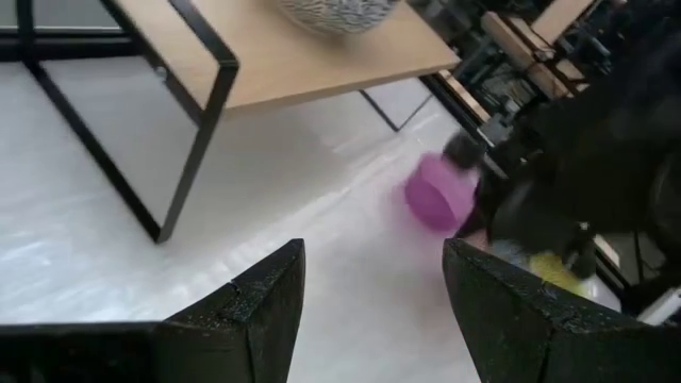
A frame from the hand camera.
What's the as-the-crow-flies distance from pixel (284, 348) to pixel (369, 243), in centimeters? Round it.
33 centimeters
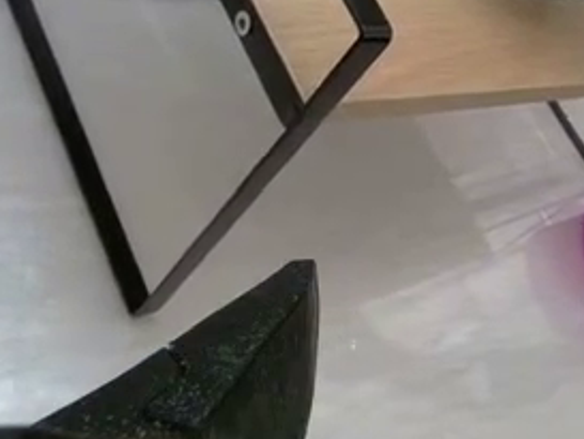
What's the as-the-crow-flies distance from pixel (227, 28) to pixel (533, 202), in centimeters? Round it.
25 centimeters
